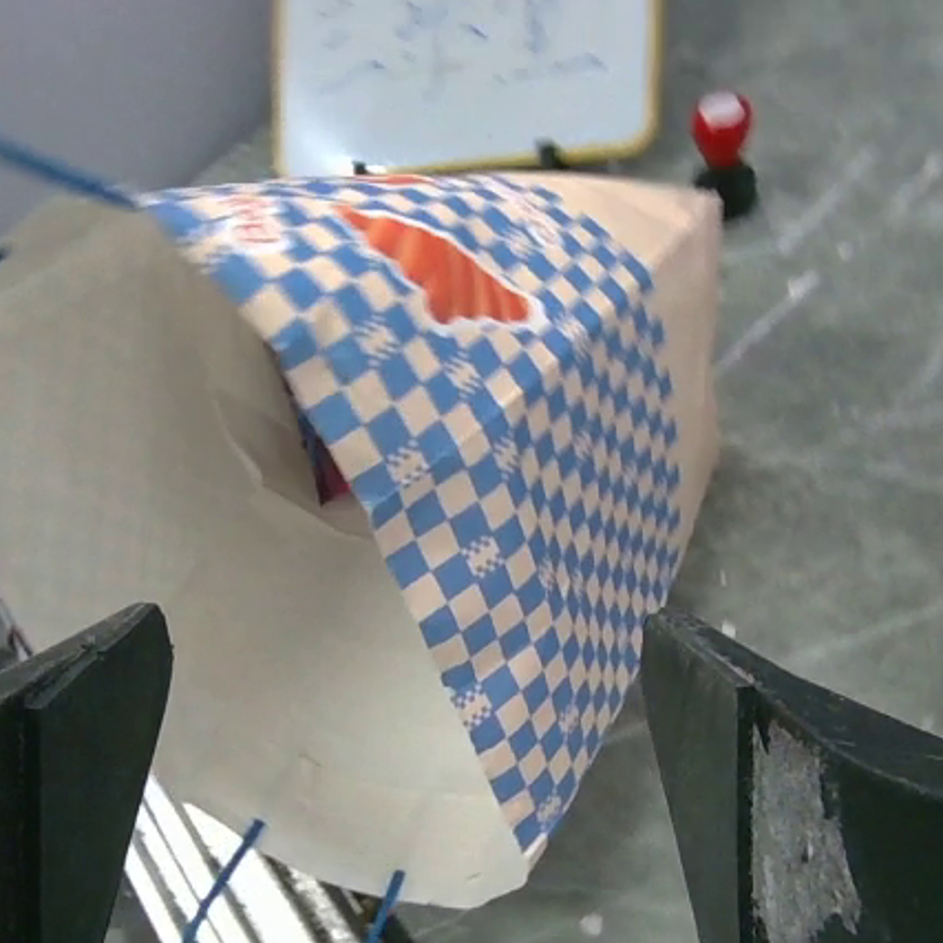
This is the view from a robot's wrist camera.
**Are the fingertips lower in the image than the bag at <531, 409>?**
Yes.

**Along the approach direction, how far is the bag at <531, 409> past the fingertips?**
Roughly 12.3cm.

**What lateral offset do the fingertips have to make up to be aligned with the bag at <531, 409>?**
Should be 3.3cm to the right.

